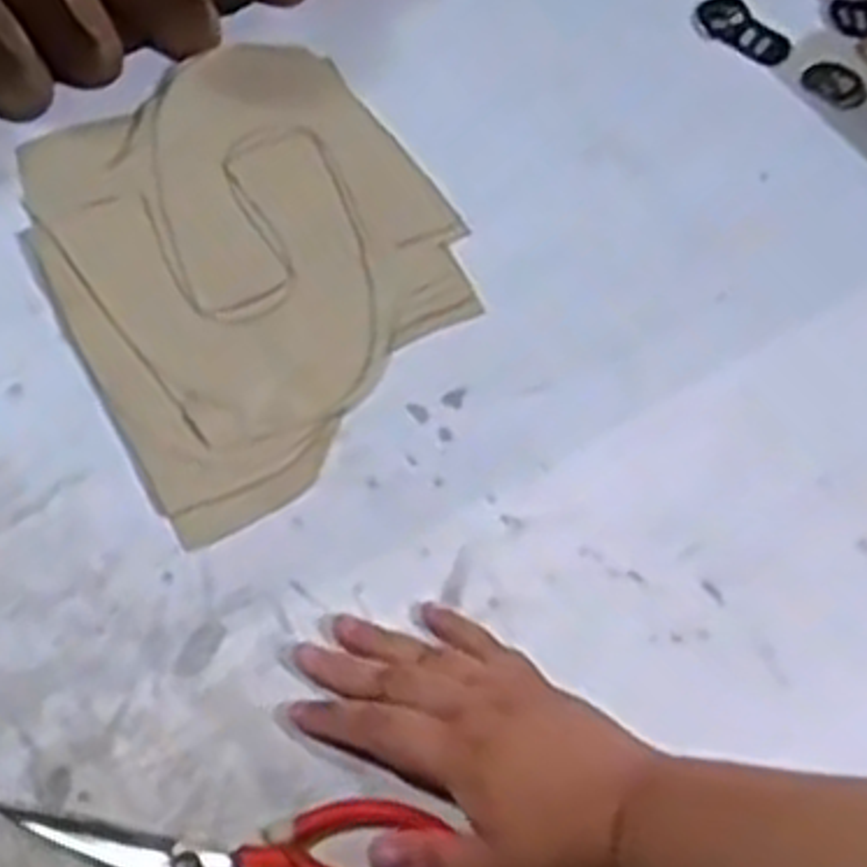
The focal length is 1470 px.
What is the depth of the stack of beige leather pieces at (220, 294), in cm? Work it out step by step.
Endpoints: (82, 125), (282, 510)
Physical span ≈ 23.4 cm
Span in pixels = √((282 - 82)² + (510 - 125)²) = 434 px
Distance from the camera = focal length × physical span / span in pixels = 1470 × 23.4 / 434 = 79.3 cm
